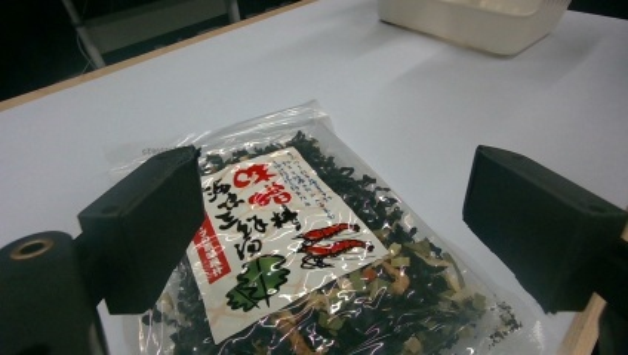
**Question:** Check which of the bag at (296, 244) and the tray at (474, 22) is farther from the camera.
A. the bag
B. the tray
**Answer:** B

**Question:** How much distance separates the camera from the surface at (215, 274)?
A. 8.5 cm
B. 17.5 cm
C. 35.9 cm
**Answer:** B

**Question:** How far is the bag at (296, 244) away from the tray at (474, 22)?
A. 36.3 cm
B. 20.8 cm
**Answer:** A

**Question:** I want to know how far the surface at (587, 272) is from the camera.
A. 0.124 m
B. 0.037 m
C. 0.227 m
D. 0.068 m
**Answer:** D

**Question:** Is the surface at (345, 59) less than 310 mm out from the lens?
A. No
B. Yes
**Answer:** A

